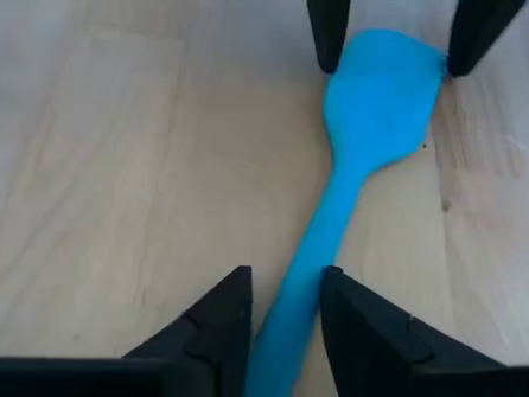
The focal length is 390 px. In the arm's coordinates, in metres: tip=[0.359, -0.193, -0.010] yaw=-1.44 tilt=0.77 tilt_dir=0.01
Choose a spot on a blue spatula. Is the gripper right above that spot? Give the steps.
Blue spatula: at (401, 63)
Where the gripper would land: (283, 283)
Error right in the picture ≈ 0.045 m
Error up in the picture ≈ 0.080 m
Picture right, in the arm's axes = (cos(yaw), sin(yaw)) = (cos(-1.44), sin(-1.44)) = (0.130, -0.991)
Picture up, in the arm's axes = (-sin(yaw), cos(yaw)) = (0.991, 0.130)
Move = error right × picture right + error up × picture up = 0.045 × (0.130, -0.991) + 0.080 × (0.991, 0.130) = (0.085, -0.034) m
Target = tip + move = (0.359, -0.193) + (0.085, -0.034) = (0.444, -0.227) m
Length of the move = √(0.085² + (-0.034)²) = 0.092 m
Lined up (within 0.02 m)? 0.092 ≥ 0.02, so no
